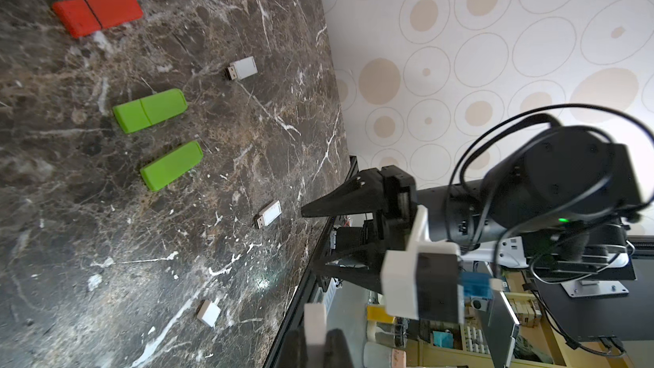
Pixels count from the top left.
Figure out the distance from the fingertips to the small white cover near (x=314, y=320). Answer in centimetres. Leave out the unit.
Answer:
0.9
